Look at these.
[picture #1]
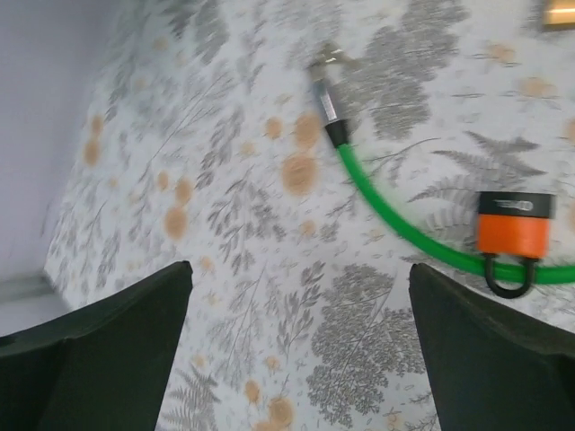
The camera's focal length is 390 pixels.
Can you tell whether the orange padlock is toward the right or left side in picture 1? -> Right
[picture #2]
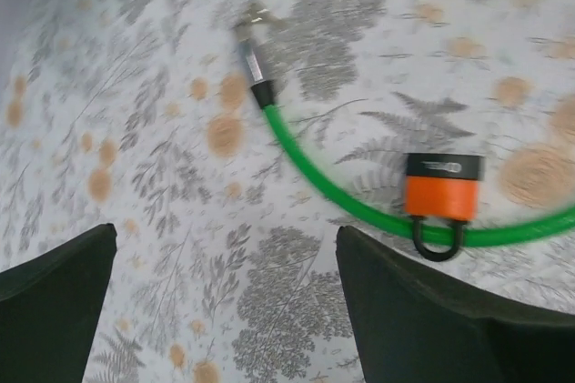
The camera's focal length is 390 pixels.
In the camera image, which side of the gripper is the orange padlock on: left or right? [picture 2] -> Right
